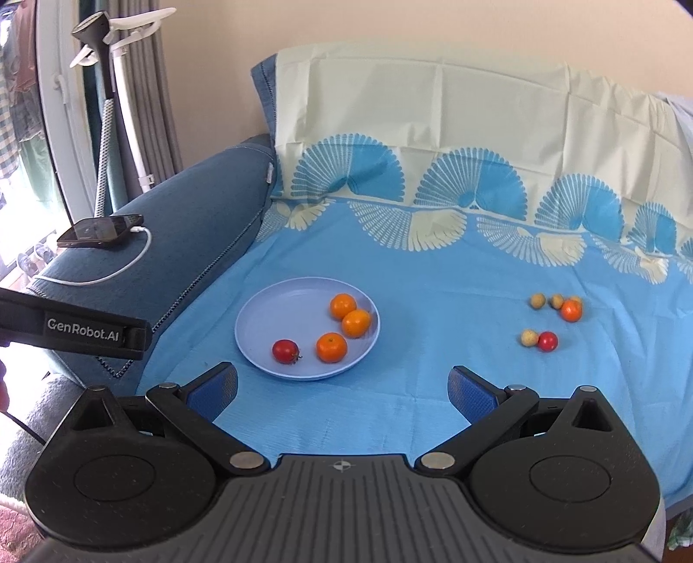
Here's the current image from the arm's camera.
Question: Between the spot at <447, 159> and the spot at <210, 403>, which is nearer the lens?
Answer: The spot at <210, 403>, I think.

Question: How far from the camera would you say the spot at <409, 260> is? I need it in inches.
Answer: 22.5 inches, roughly.

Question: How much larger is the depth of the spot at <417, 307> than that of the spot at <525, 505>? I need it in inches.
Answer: The spot at <417, 307> sits 17.2 inches further back.

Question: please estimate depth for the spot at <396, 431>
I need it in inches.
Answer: 12.5 inches or so.

